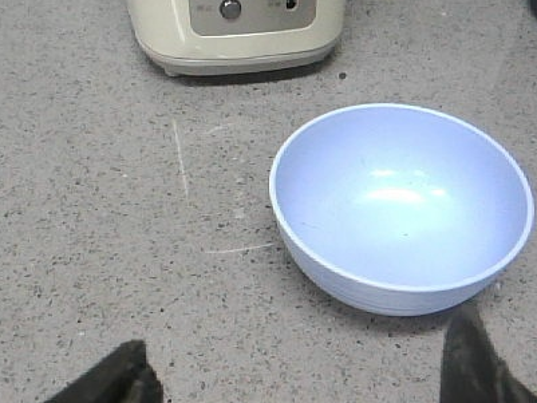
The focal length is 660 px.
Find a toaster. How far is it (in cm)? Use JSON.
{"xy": [213, 14], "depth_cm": 42.2}
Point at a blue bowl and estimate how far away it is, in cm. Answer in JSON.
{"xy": [403, 208], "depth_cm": 38.8}
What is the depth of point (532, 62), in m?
0.51
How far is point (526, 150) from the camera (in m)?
0.44
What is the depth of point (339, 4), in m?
0.45
